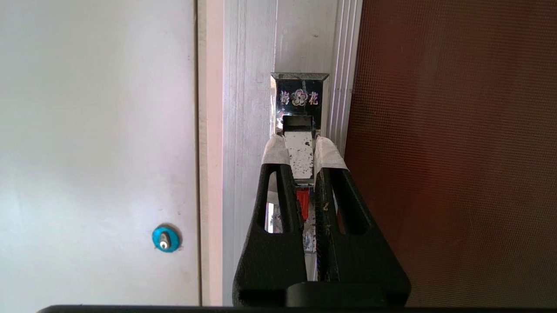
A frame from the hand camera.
(1) Estimate depth: the latch at (300,131).
Options: 213 mm | 323 mm | 140 mm
Solution: 140 mm
(2) Is the camera more than 64 mm away from the point at (286,133)?
Options: No | Yes
Solution: Yes
(3) What's the as-the-crow-flies distance from the point at (286,133) to the latch at (300,131)?
Solution: 7 mm
